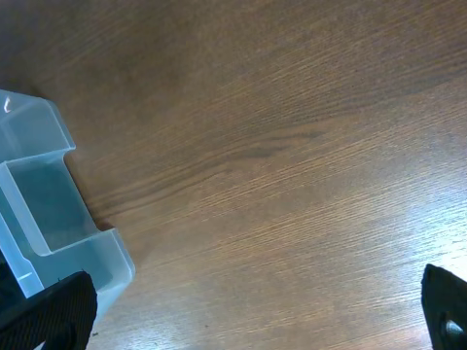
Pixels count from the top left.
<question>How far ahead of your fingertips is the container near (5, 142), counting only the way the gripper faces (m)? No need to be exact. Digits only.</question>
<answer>0.23</answer>
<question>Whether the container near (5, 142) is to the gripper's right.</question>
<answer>no</answer>
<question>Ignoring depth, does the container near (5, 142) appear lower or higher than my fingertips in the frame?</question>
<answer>higher</answer>
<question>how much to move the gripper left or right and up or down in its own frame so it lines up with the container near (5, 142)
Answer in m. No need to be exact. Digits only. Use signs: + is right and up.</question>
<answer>(-0.24, -0.03)</answer>
